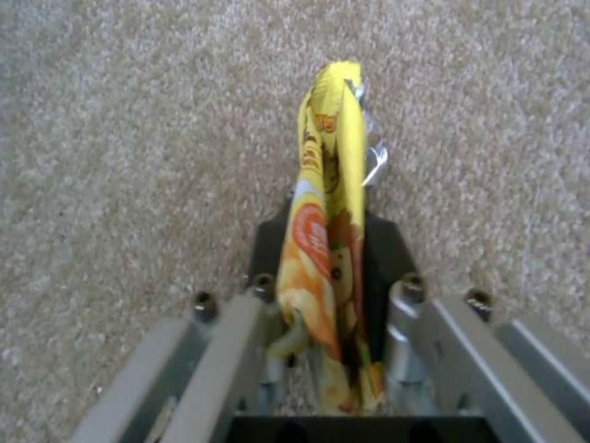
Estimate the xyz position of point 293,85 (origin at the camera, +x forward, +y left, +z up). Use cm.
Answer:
(15.4, 0.1, 5.3)

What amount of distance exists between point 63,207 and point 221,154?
0.078 m

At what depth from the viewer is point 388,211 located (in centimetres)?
13.1

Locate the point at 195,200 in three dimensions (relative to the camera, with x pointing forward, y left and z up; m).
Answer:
(0.139, 0.047, 0.008)

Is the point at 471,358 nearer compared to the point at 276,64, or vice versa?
the point at 471,358

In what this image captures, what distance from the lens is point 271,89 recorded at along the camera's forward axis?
0.507 ft

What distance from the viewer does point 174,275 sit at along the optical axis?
0.426 feet

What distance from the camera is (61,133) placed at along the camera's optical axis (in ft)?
0.511

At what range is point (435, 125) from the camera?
142 mm

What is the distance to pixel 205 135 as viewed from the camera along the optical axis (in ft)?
0.490

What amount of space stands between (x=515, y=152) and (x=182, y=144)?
0.157m

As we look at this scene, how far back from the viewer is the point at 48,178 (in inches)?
5.84

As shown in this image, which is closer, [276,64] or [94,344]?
[94,344]

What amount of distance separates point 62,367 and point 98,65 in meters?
0.121

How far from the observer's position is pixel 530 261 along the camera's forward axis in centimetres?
12.1

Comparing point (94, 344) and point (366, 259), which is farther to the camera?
point (94, 344)

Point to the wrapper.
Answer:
(326, 227)

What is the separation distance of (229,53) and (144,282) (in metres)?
0.100
